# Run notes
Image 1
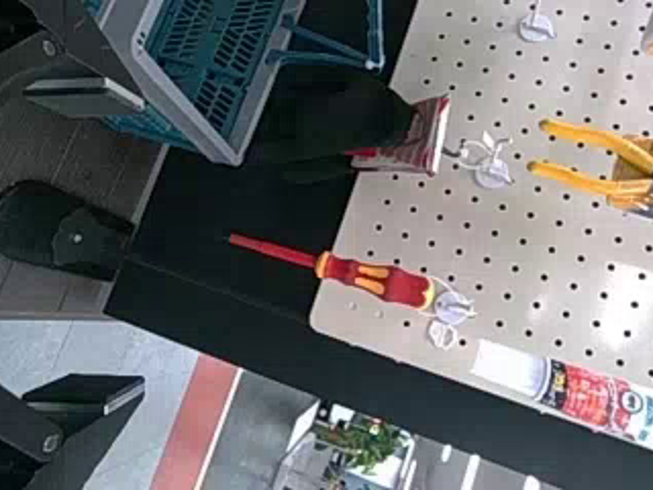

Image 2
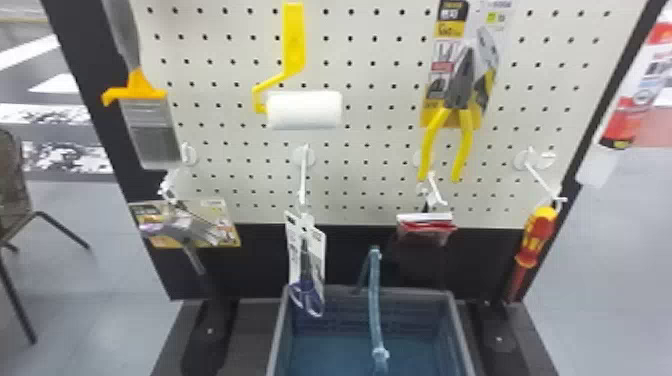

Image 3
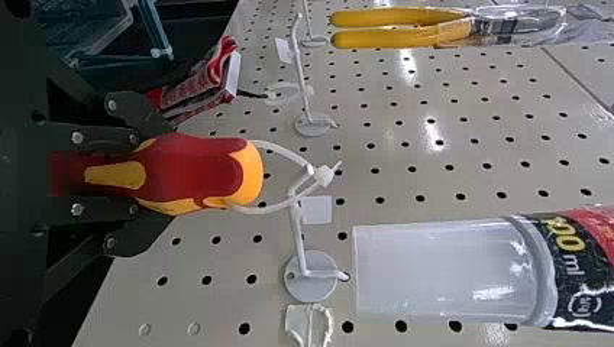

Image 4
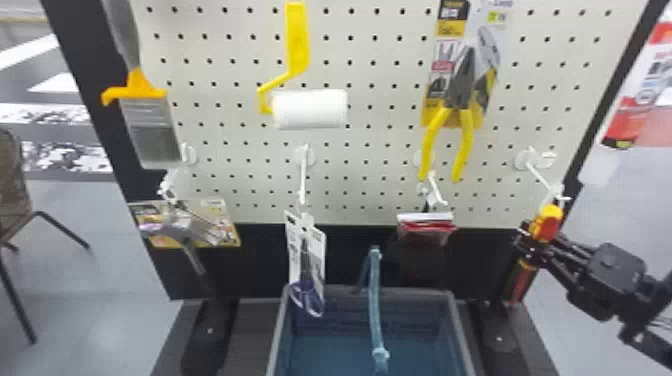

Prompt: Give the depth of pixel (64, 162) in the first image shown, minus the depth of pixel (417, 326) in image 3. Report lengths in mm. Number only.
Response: 286

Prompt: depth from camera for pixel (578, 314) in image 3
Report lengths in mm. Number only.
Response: 87

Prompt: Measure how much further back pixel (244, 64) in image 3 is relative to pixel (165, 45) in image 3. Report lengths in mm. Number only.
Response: 81

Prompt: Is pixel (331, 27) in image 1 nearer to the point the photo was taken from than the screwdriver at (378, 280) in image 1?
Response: no

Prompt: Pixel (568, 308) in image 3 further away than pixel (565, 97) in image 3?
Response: no

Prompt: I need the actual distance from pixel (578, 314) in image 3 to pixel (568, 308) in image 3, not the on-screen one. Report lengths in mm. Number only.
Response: 4

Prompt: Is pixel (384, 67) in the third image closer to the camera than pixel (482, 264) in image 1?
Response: yes

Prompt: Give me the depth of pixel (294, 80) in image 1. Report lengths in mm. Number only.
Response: 503

